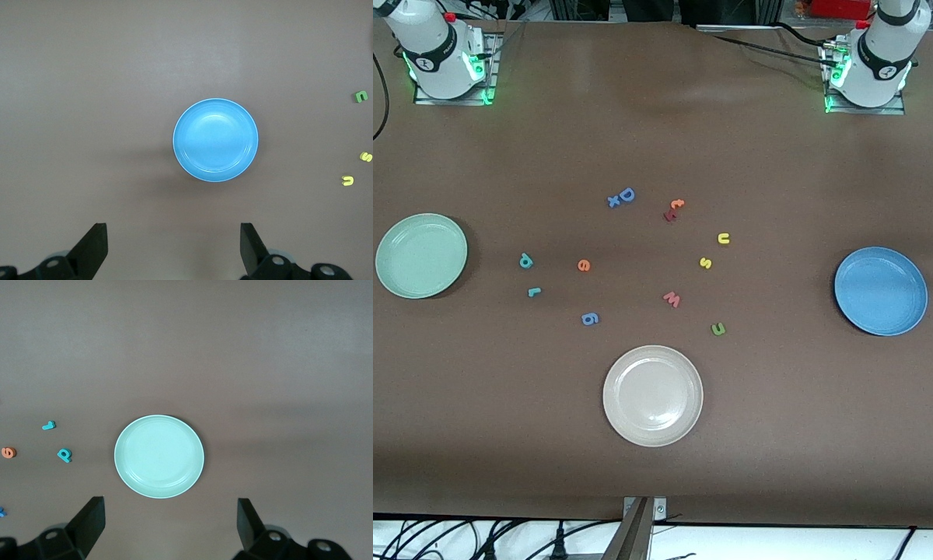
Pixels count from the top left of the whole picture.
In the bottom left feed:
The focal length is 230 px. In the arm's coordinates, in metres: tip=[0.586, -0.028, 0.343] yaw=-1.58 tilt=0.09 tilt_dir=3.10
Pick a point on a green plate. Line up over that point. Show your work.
Green plate: at (158, 457)
Going straight down, the gripper lands at: (182, 415)
Offset right in the image ≈ -0.054 m
Offset up in the image ≈ -0.096 m
Image right, in the arm's axes = (cos(yaw), sin(yaw)) = (cos(-1.58), sin(-1.58)) = (-0.009, -1.000)
Image up, in the arm's axes = (-sin(yaw), cos(yaw)) = (1.000, -0.009)
Move = offset right × image right + offset up × image up = -0.054 × (-0.009, -1.000) + (-0.096) × (1.000, -0.009) = (-0.096, 0.055) m
Target = tip + move = (0.586, -0.028) + (-0.096, 0.055) = (0.490, 0.027) m
Length of the move = √((-0.096)² + 0.055²) = 0.111 m
Lined up to begin with (within 0.02 m)? 0.111 ≥ 0.02, so no
